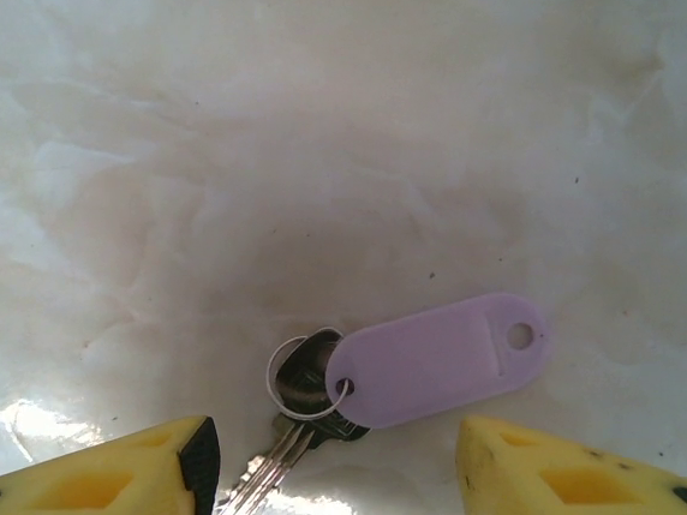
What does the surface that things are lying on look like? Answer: Glossy, pale and marble-like
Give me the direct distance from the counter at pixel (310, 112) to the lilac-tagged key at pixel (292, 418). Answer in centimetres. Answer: 6.7
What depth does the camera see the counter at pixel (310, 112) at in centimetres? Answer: 10.2
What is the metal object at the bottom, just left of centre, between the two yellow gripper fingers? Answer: A bunch of keys
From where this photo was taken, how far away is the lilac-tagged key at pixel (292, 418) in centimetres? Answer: 10.5
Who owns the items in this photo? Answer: The photo can't show who owns them.
